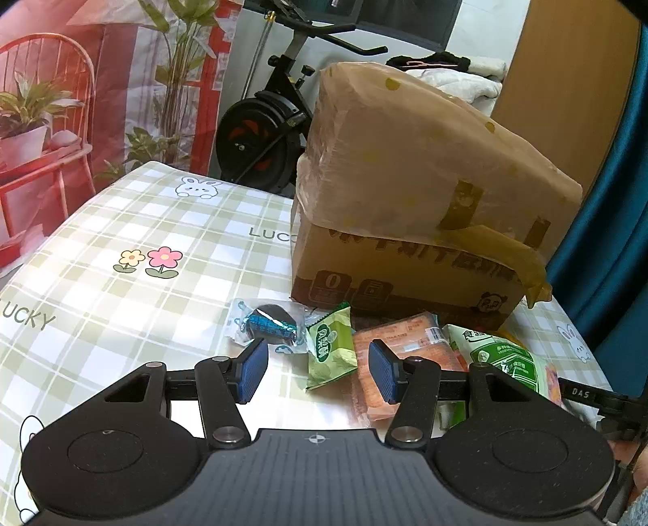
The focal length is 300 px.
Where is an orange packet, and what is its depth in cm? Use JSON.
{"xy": [405, 336], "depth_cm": 24.1}
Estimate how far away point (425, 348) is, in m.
0.225
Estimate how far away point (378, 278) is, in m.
0.287
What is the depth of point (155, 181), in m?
0.440
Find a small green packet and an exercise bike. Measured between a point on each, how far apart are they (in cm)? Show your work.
Small green packet: at (330, 352), depth ≈ 23.5 cm
Exercise bike: at (263, 134), depth ≈ 119.3 cm
Offset across the image ≈ 70.1 cm
Depth offset = 119.3 - 23.5 = 95.8 cm
Distance = sqrt(offset across the image^2 + depth offset^2) = sqrt(70.1^2 + 95.8^2) = 118.7 cm
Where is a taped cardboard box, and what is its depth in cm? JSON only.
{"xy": [405, 194], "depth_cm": 22.9}
